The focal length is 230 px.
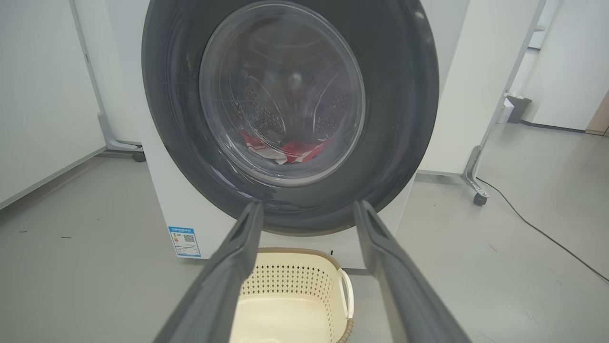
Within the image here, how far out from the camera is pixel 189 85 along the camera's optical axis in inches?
16.07

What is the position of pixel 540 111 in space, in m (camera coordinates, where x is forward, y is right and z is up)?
(2.351, 2.507, 0.607)

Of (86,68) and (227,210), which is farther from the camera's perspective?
(86,68)

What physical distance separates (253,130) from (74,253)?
0.61 metres

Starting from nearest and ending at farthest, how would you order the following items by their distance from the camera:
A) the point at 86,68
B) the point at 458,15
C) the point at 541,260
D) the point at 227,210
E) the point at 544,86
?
the point at 458,15, the point at 227,210, the point at 541,260, the point at 86,68, the point at 544,86

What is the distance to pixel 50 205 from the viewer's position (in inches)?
30.26

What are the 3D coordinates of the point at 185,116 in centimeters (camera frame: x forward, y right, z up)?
(41.9, -21.3, 9.4)

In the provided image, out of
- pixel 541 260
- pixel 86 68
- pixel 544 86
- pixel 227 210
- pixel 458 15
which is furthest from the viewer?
pixel 544 86

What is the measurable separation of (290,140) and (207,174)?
0.600 ft

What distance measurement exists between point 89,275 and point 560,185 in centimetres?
206.1

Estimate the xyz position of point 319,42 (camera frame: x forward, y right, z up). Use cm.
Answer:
(38.4, 2.7, 20.9)

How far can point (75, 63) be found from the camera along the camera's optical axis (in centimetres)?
81.9

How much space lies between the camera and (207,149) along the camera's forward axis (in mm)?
440

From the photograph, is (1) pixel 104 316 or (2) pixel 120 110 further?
(2) pixel 120 110

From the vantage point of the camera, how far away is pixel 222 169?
44.6 centimetres

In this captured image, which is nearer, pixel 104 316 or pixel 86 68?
pixel 104 316

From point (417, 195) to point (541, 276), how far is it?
0.46 metres

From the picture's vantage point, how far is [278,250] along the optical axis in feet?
1.66

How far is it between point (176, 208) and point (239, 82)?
12.34 inches

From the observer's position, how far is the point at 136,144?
1.07m

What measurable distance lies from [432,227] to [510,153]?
1.30m

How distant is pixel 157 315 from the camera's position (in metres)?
0.49

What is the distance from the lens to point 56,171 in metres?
0.82
